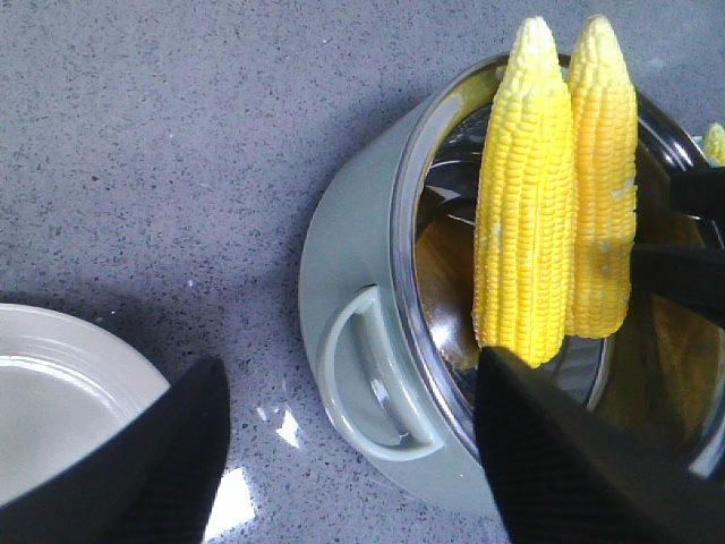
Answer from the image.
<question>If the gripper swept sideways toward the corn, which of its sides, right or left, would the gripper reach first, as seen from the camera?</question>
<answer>left</answer>
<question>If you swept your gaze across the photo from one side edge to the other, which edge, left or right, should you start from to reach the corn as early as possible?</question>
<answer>right</answer>
